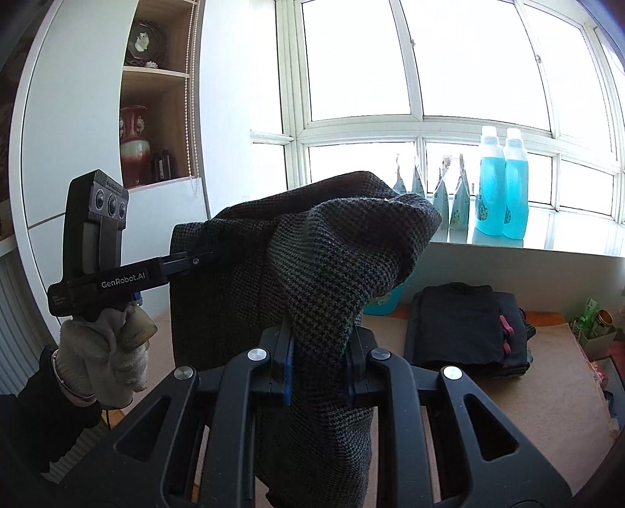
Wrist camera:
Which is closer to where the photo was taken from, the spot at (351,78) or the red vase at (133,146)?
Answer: the red vase at (133,146)
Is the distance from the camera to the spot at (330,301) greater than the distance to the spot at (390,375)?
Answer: yes
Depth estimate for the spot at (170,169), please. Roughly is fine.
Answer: 77 centimetres
